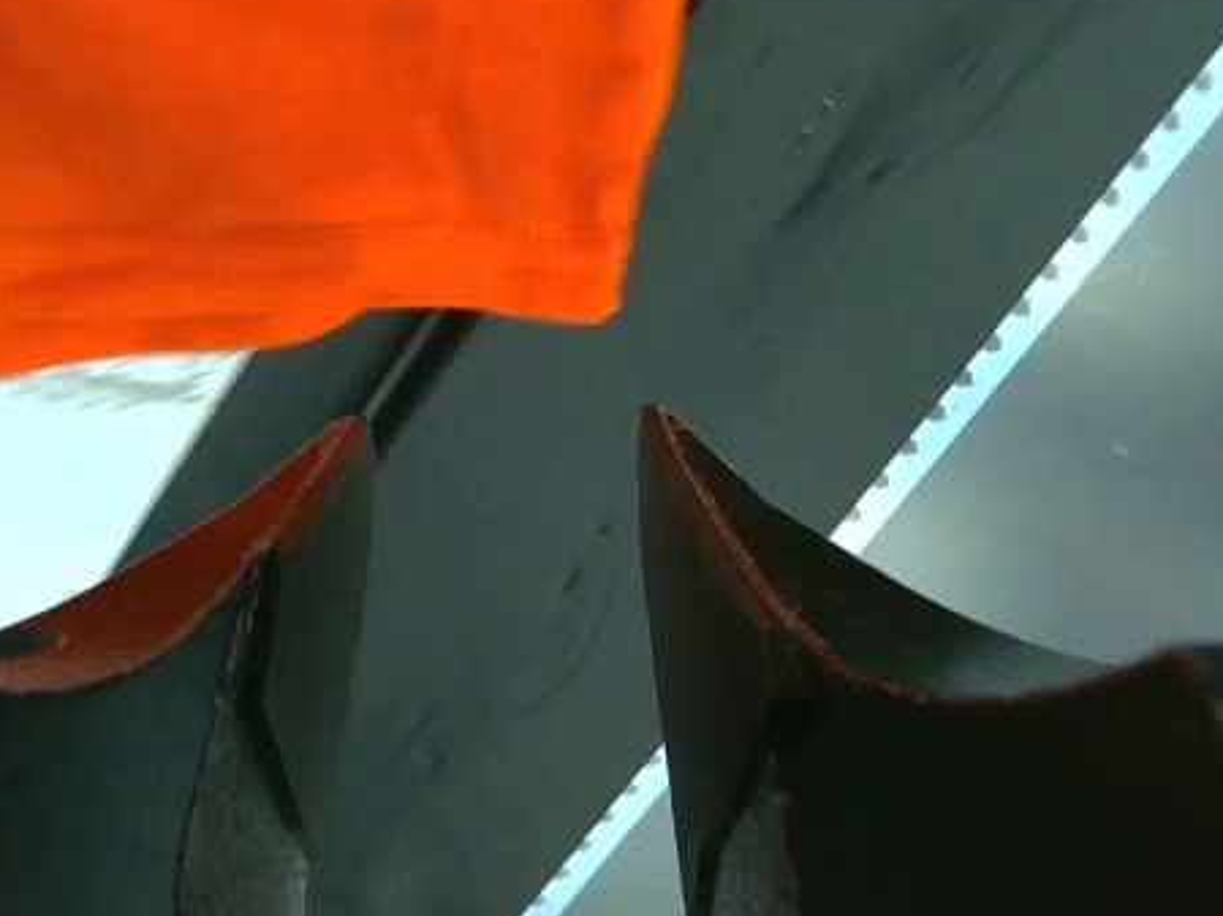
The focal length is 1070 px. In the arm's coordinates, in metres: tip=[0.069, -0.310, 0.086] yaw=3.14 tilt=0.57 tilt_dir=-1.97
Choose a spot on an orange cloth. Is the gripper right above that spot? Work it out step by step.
Orange cloth: at (101, 6)
Going straight down, the gripper lands at: (418, 286)
Offset right in the picture: about -0.053 m
Offset up in the picture: about 0.056 m
Picture right, in the arm's axes = (cos(yaw), sin(yaw)) = (cos(3.14), sin(3.14)) = (-1.000, 0.002)
Picture up, in the arm's axes = (-sin(yaw), cos(yaw)) = (-0.002, -1.000)
Move = offset right * picture right + offset up * picture up = -0.053 * (-1.000, 0.002) + 0.056 * (-0.002, -1.000) = (0.053, -0.056) m
Target = tip + move = (0.069, -0.310) + (0.053, -0.056) = (0.122, -0.366) m
Distance to move = sqrt(0.053^2 + (-0.056)^2) = 0.077 m
Lined up (within 0.02 m)? 0.077 >= 0.02, so no
